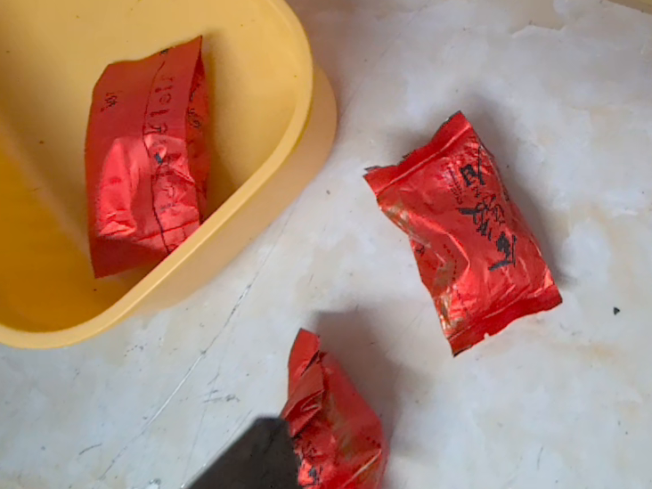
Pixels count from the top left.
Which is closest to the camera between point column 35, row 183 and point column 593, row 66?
Point column 593, row 66
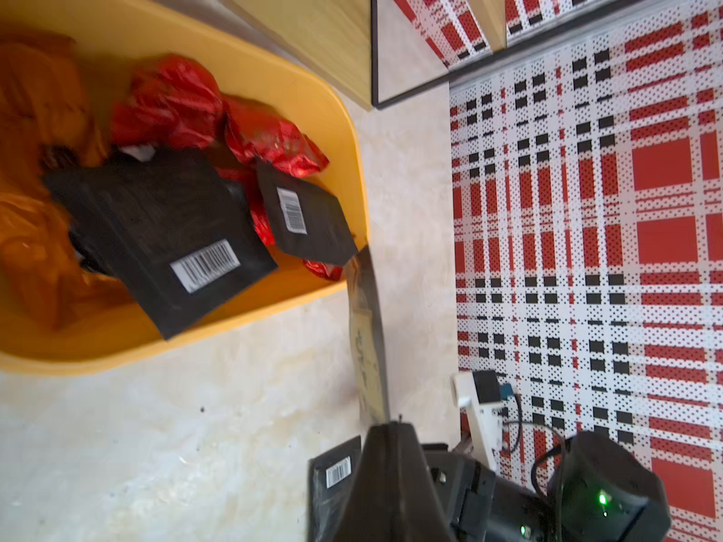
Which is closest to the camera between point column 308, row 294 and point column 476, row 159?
Point column 308, row 294
